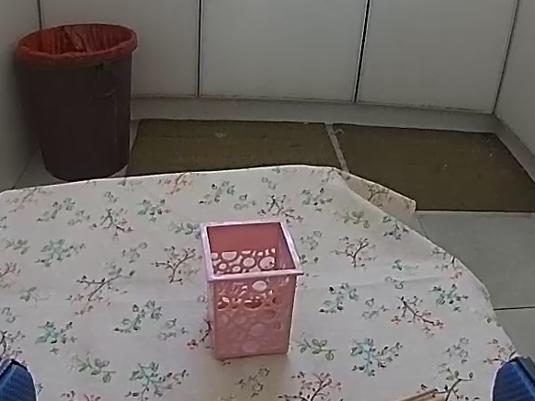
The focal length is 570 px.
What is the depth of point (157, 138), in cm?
139.9
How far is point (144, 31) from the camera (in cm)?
131.5
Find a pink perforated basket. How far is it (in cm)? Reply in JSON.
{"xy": [259, 311], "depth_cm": 47.6}
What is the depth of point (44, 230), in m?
0.640
